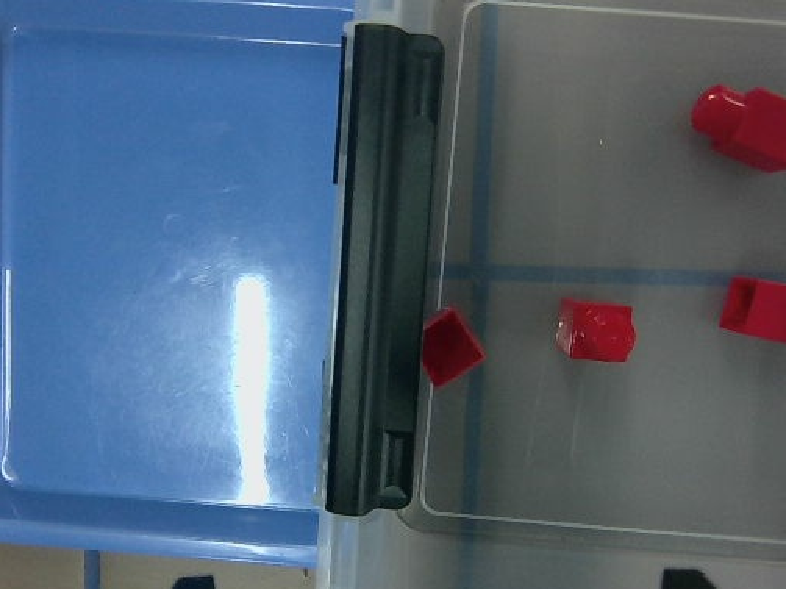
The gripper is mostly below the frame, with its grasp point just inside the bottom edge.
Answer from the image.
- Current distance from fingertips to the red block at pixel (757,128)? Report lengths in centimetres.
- 33.4 cm
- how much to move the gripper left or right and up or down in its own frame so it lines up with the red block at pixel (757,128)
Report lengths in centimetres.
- 18.6 cm to the right and 13.7 cm up
